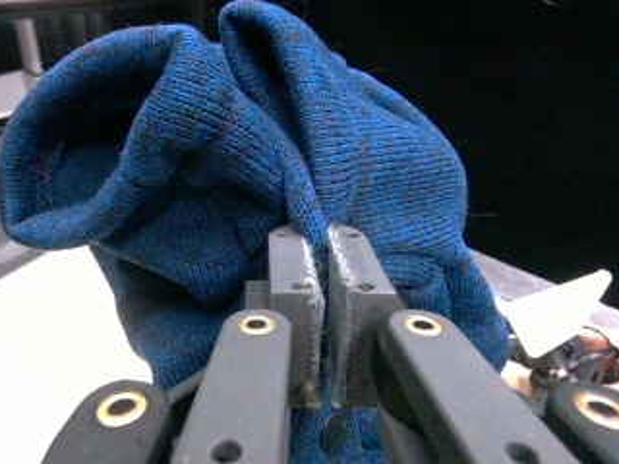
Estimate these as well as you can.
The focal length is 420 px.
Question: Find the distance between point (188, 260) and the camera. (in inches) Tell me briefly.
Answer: 4.4 inches or so.

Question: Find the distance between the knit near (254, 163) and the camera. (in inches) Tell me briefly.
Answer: 3.9 inches or so.

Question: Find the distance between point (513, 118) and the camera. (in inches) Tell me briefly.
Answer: 35.0 inches or so.

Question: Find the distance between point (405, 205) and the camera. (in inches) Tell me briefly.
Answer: 5.5 inches or so.

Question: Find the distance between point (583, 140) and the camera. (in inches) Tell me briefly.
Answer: 32.7 inches or so.

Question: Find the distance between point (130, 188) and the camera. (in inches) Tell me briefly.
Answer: 3.7 inches or so.

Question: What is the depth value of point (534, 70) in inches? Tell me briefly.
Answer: Roughly 32.9 inches.

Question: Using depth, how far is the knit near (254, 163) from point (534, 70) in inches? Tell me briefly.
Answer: About 35.7 inches.

